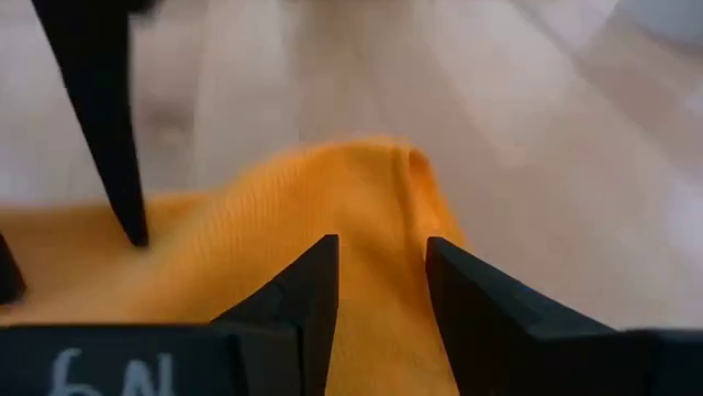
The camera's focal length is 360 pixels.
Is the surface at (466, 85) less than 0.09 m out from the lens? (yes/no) no
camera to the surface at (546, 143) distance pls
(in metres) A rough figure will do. 0.19 m
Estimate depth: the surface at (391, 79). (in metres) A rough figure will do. 0.22 m
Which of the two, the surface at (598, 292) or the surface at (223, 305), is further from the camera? the surface at (598, 292)
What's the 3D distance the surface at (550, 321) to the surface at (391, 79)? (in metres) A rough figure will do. 0.19 m
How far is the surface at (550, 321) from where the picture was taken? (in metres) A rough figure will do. 0.06 m
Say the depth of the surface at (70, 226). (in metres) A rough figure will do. 0.12 m
